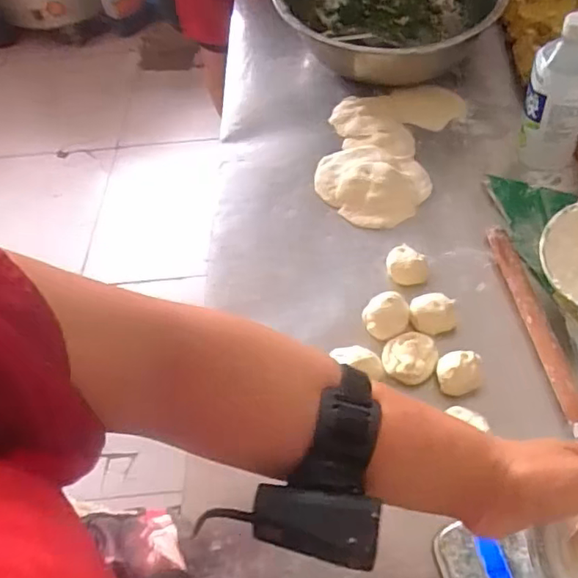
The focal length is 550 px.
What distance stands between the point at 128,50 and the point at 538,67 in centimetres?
230.9

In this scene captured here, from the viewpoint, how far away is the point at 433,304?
63.2cm

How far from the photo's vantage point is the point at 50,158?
2277mm

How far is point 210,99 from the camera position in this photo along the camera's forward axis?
7.819ft

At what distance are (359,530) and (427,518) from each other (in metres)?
0.28

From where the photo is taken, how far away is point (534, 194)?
71.5 cm

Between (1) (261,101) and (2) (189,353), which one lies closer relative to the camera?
(2) (189,353)

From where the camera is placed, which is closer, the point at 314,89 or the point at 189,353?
the point at 189,353

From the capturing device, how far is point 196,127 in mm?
2476

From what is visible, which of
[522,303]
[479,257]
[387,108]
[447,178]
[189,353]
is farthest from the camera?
[387,108]

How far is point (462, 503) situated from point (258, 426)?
132 millimetres

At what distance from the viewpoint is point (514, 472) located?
32.2 cm

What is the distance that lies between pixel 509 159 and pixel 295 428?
62.7 centimetres

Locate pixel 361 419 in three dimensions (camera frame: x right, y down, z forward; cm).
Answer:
(4.3, 7.4, 32.2)

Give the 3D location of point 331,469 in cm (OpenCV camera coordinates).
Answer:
(2.7, 10.2, 32.7)

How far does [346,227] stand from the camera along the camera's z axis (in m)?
0.76

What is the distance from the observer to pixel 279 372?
321 mm

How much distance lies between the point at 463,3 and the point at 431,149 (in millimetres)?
347

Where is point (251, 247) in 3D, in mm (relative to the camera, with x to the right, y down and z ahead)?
(-46, -57, 751)

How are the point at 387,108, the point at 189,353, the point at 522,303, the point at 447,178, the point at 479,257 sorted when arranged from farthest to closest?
the point at 387,108 > the point at 447,178 > the point at 479,257 > the point at 522,303 > the point at 189,353

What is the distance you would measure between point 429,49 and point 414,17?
27.8cm

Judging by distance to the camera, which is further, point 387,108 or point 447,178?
point 387,108

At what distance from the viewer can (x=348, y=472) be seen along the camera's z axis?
0.32 m
